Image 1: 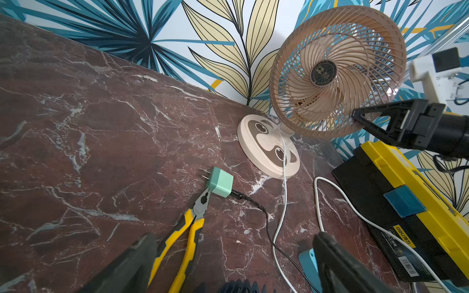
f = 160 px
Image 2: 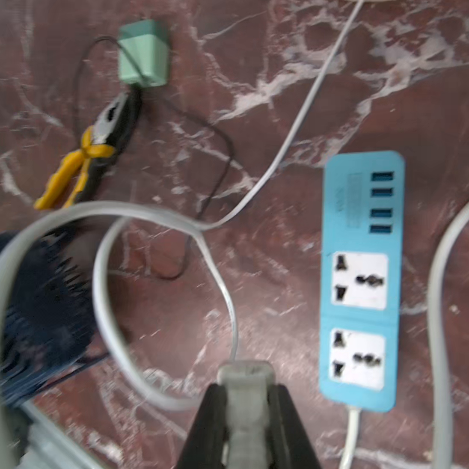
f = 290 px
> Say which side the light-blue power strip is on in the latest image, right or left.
right
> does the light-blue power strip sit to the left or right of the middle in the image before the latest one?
right
